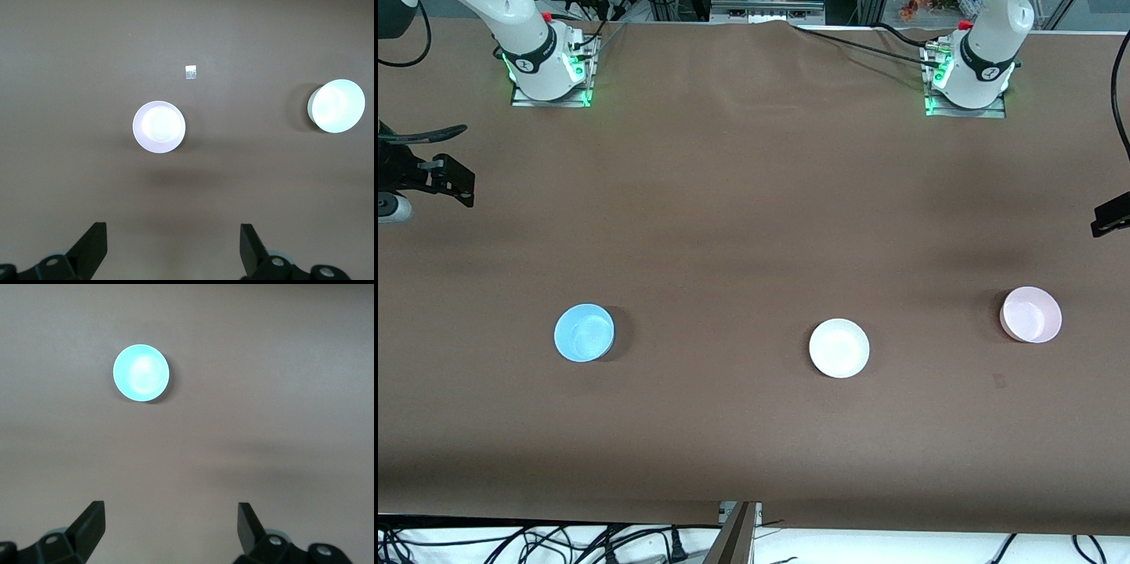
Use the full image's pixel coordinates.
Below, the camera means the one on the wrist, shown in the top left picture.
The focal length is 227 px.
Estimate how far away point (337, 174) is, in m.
0.567
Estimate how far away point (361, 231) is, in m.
0.597
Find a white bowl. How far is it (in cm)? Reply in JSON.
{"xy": [337, 105], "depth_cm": 52.2}
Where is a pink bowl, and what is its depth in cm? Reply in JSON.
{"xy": [158, 126], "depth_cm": 54.2}
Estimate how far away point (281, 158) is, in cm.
56.0
